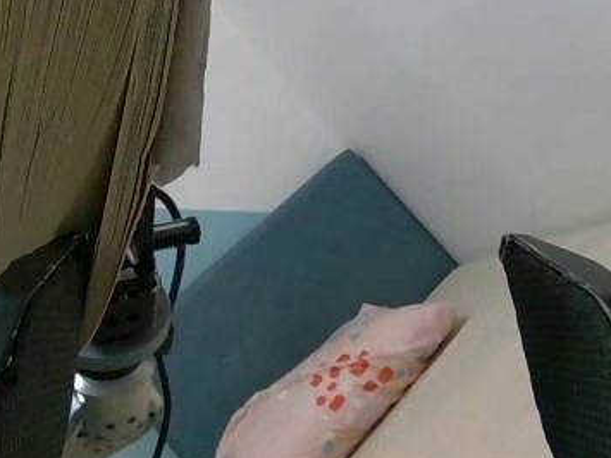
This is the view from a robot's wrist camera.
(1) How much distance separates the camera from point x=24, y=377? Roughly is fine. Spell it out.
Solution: eight centimetres
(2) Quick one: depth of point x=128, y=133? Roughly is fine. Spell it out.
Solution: ten centimetres
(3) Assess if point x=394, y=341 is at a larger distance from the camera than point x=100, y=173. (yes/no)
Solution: yes
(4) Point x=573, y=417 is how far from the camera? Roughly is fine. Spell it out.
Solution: nine centimetres
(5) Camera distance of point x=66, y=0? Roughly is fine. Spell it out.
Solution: ten centimetres
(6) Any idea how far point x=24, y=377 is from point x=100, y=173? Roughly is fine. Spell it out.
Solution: four centimetres
